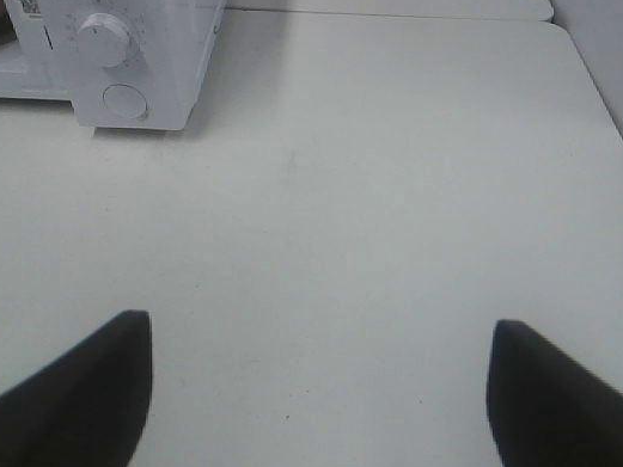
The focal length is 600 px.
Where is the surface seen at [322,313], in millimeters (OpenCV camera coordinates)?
(8, 57, 426)

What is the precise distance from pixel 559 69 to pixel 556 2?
133 millimetres

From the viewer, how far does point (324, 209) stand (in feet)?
1.604

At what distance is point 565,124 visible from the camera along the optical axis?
1.845ft

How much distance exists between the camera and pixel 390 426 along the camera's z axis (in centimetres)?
37.5

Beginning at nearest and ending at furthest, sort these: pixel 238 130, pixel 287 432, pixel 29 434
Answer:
pixel 29 434
pixel 287 432
pixel 238 130

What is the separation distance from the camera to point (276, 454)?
1.197 feet

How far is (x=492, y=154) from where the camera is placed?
0.534 m

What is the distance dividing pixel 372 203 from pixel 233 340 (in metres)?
0.164

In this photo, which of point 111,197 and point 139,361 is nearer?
point 139,361

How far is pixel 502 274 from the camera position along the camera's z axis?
0.451 meters

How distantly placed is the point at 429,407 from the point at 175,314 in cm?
18.3

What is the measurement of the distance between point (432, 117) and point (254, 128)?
6.70 inches

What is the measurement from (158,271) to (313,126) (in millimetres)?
202

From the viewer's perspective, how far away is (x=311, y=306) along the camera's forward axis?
0.431 metres

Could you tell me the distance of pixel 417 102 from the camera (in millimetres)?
579

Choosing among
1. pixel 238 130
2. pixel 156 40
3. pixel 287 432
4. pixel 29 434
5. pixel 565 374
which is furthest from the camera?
pixel 238 130

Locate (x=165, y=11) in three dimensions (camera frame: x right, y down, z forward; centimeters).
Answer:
(-10.6, -16.1, 43.0)

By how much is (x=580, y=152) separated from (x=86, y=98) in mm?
433

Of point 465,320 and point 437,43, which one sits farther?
point 437,43

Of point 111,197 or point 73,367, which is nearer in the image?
point 73,367

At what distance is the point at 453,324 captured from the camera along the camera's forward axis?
1.386 feet

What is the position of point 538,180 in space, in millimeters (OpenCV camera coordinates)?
(197, -46, 514)
